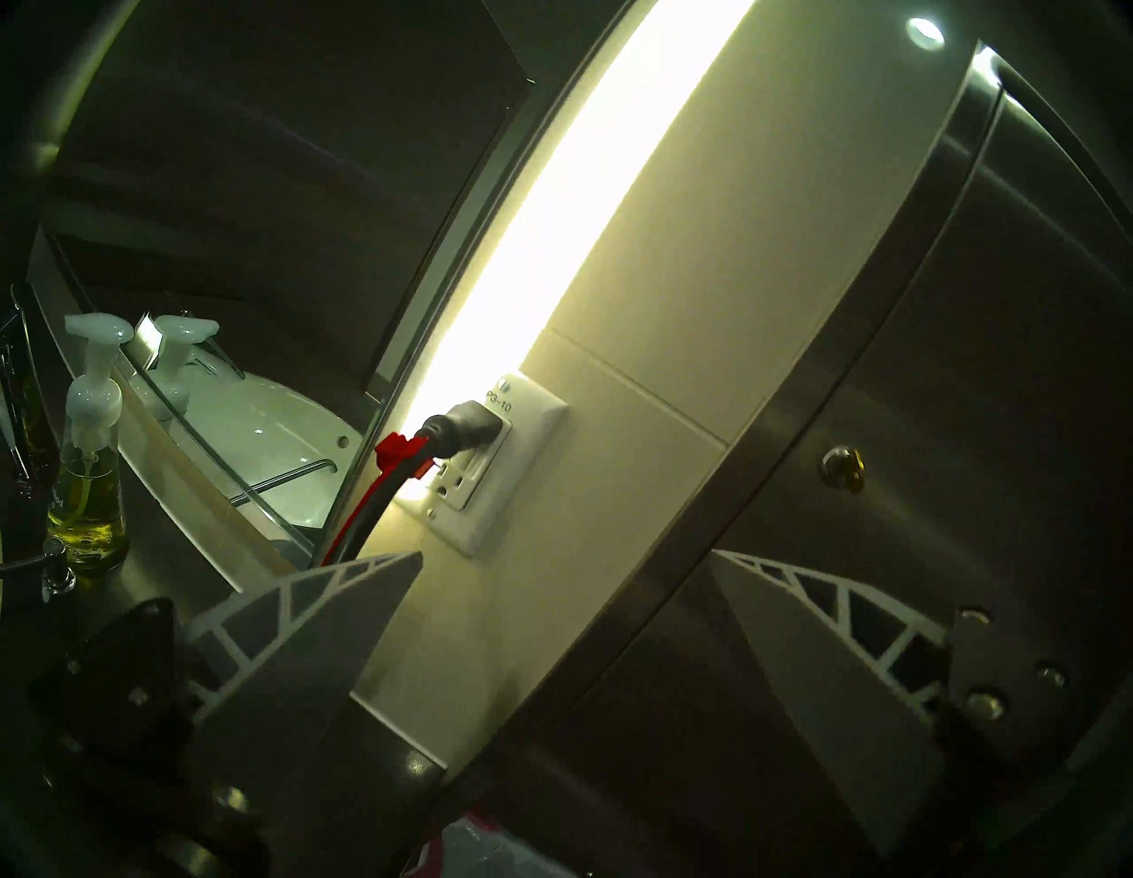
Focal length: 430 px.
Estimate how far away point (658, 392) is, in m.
0.203
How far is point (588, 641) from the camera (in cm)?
22.5
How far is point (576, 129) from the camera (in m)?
0.181
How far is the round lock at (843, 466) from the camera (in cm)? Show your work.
Physical size ≈ 2.0 cm
Edges: (838, 489), (849, 446)
Size in the image = √((849 - 838)² + (489 - 446)²) = 44 px
Depth = focal length · physical size / size in the image = 430 · 2.0 / 44 = 19.5 cm
